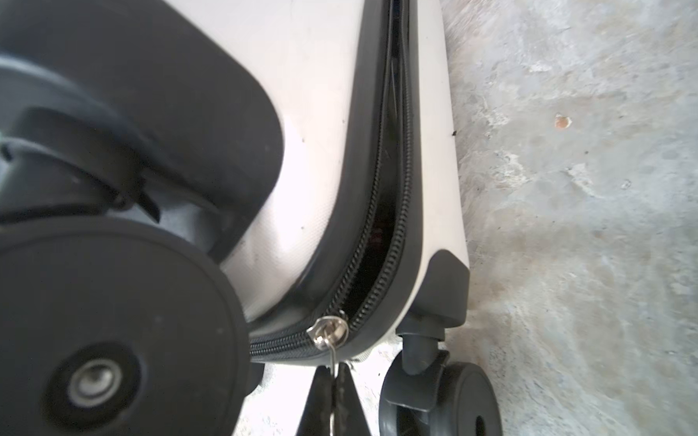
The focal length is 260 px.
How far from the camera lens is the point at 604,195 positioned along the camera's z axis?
161mm

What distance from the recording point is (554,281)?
161 millimetres

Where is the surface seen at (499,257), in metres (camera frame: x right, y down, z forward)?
(0.099, 0.026, 0.184)

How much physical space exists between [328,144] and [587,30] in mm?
228

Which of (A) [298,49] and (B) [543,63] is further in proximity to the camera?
(B) [543,63]

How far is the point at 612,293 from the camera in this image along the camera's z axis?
5.68 inches

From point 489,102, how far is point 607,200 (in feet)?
0.366

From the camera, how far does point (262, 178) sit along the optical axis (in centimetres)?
7.2

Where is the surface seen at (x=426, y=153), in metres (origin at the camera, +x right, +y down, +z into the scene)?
(0.035, -0.028, 0.128)

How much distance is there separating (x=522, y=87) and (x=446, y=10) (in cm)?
15.7

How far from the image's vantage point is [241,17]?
7.1 centimetres

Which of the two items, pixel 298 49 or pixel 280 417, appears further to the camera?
pixel 280 417

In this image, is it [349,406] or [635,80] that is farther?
[635,80]

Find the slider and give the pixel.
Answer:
[328,330]

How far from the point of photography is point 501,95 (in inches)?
9.00

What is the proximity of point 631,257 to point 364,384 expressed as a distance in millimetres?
184

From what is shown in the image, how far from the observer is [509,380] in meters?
0.156

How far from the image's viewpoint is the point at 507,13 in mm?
255
